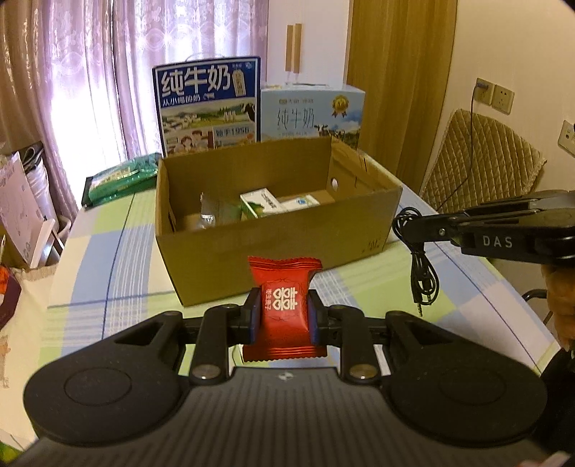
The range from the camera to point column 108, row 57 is 92.2 centimeters.
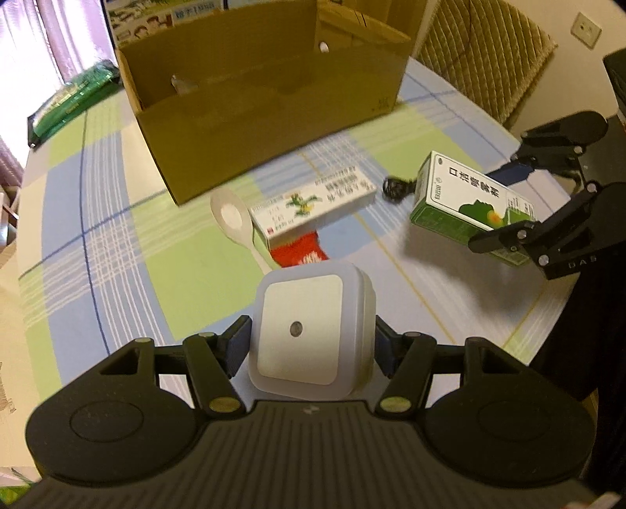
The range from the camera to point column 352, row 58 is 26.4 centimeters.
